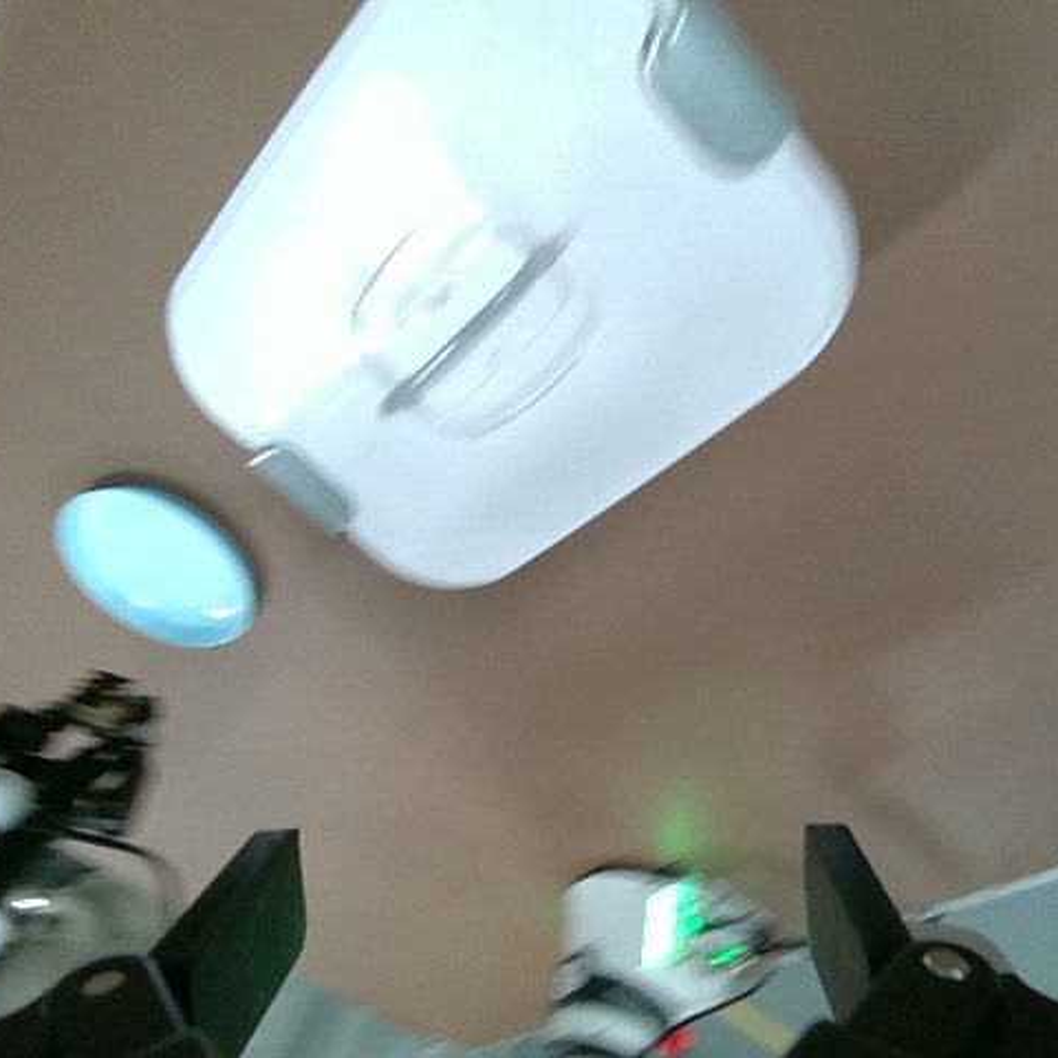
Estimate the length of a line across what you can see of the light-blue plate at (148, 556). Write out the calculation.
Actual span ~ 19.3 cm
Edges: (61, 509), (252, 618)
Span in the image = sqrt((252 - 61)**2 + (618 - 509)**2) = 220 px
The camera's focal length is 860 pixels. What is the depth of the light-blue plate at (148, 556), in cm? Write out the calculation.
Depth = focal length * actual span / span in the image = 860 * 19.3 / 220 = 75.4 cm
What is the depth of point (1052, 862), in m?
0.80
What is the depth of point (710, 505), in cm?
63.4
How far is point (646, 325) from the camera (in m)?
0.40
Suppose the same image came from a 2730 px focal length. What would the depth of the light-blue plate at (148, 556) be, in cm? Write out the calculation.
Depth = focal length * actual span / span in the image = 2730 * 19.3 / 220 = 239.5 cm
